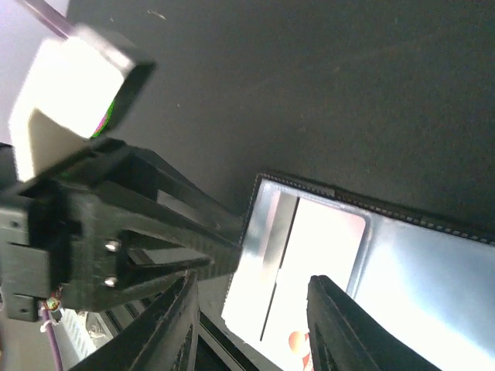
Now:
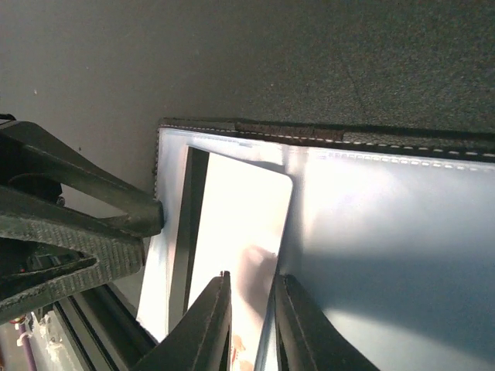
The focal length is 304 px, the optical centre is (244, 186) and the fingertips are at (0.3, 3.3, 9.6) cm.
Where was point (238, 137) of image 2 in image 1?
[335, 200]
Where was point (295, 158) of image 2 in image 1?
[380, 223]
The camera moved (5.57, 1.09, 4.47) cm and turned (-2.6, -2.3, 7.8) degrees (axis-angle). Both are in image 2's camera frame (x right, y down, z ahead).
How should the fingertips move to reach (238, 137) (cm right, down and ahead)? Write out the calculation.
Same point in image 1: (335, 200)
Lens distortion: small
Without the rotation = (335, 200) rotated by (2.6, 2.3, -7.8) degrees = (349, 173)
Shift in x = 349 - 238 = 111 px
Pixels from centre = 349 - 244 = 105 px
Depth = (focal length * move right - pixels from centre * move ahead) / shift = (304 * 5.57 - 105 * 4.47) / 111 = (1693.28 - 469.35) / 111 = 1223.93 / 111 = 11.0 cm
Right of the camera = (x - centre x) * depth / focal length = (238 - 244) * 11.0 / 304 = -0.2 cm
Down from the camera = (y - centre y) * depth / focal length = (137 - 186) * 11.0 / 304 = -1.8 cm
Offset = (right, down, depth) - fingertips = (-0.2, -1.8, 11.0) - (0.3, 3.3, 9.6) = (-0.5, -5.1, 1.4) cm
Between the fingers? no
